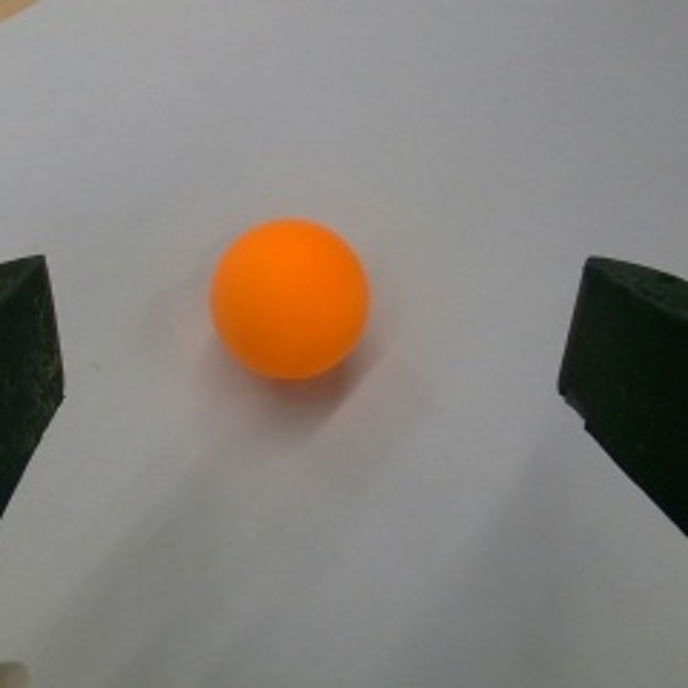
width check, the orange ball vs 3 inches: is it wider
(A) No
(B) Yes
(A) No
How far off is the orange ball from whoever took this picture?
(A) 3.1 inches
(B) 1.0 inches
(C) 5.5 inches
(D) 1.7 inches
(C) 5.5 inches
